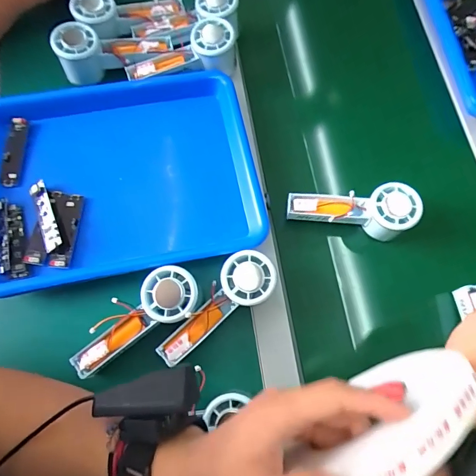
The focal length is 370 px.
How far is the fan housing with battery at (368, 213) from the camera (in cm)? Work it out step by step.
Opposite edges: (287, 218), (423, 203)
Physical span ≈ 16.7 cm
Span in pixels = √((423 − 287)² + (218 − 203)²) = 137 px
Distance = focal length × physical span ÷ span in pixels = 370 × 16.7 ÷ 137 = 45.1 cm
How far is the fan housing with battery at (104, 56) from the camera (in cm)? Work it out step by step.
Opposite edges: (53, 29), (170, 50)
Physical span ≈ 16.1 cm
Span in pixels = √((170 − 53)² + (50 − 29)²) = 119 px
Distance = focal length × physical span ÷ span in pixels = 370 × 16.1 ÷ 119 = 50.1 cm
